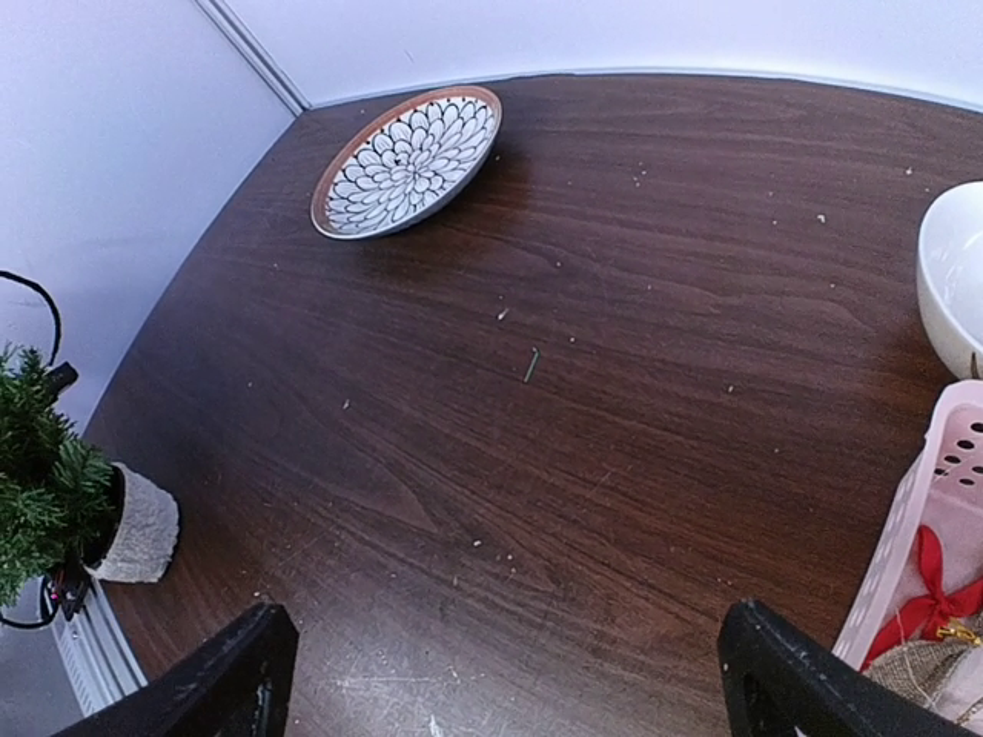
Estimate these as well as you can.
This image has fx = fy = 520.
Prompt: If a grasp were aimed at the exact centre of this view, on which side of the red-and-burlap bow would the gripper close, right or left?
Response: left

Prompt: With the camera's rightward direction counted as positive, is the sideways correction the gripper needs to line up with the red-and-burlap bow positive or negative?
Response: positive

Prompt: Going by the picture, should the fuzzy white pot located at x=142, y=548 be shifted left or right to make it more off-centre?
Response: left

